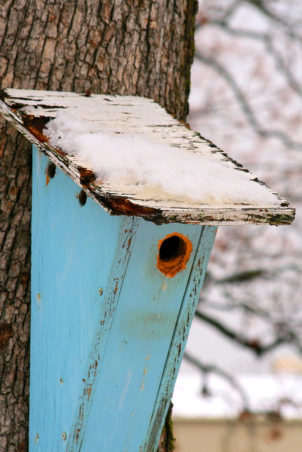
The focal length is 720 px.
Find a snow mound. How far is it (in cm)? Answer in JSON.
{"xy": [152, 165], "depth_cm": 79.1}
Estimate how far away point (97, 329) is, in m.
0.81
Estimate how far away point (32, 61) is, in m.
1.00
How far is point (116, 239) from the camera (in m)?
0.78
